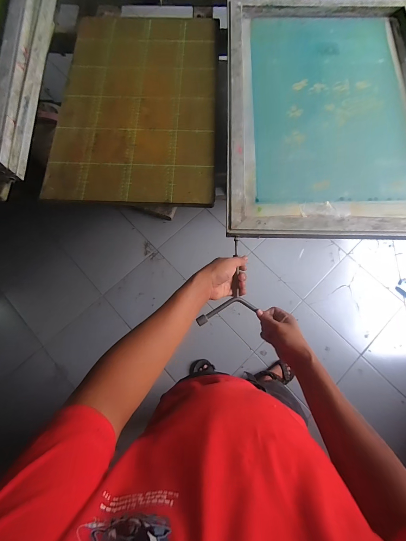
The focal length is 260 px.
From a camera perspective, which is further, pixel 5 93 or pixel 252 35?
pixel 252 35

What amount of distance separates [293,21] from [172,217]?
987 millimetres

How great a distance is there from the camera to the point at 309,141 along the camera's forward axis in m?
0.616

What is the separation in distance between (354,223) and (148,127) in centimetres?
51.6

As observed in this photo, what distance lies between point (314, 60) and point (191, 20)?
356 mm

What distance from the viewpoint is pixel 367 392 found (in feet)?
4.247

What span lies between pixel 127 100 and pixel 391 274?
1.581 meters

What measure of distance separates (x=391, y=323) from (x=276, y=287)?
2.118 ft

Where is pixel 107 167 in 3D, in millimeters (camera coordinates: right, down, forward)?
(-222, -240, 597)

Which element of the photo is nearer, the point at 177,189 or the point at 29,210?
the point at 177,189

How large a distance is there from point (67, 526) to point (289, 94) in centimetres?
84.3

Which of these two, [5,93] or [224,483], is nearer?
[224,483]

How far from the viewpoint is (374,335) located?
4.561 ft

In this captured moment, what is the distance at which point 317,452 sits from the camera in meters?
0.307

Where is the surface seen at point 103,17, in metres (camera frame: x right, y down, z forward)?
(-0.291, -0.744, 0.754)

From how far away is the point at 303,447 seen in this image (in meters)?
0.293

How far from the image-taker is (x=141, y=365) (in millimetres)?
353

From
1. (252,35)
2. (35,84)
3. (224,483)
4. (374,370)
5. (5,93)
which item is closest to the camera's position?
(224,483)

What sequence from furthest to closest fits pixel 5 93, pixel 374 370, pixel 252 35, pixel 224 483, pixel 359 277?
pixel 359 277 → pixel 374 370 → pixel 252 35 → pixel 5 93 → pixel 224 483

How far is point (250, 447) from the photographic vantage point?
10.72 inches

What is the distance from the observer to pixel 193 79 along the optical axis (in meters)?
0.661

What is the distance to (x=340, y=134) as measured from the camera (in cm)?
62.6

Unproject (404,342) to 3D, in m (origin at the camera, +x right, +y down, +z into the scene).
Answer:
(1.070, 0.382, 1.365)
